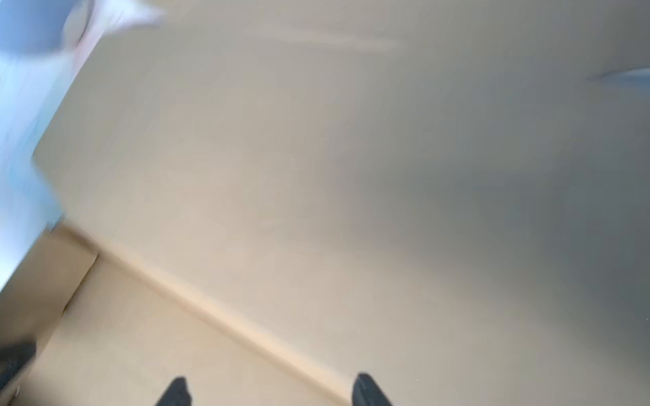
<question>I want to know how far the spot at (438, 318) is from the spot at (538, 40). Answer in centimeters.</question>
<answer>around 13.4 cm</answer>
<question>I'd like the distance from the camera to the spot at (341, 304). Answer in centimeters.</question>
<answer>around 17.7 cm</answer>
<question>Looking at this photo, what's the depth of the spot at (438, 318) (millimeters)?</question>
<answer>around 171 mm</answer>
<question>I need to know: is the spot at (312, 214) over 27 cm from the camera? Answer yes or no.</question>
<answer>no</answer>
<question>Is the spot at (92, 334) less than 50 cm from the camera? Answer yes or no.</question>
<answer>yes</answer>
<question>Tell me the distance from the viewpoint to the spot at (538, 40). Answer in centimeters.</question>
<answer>around 18.6 cm</answer>
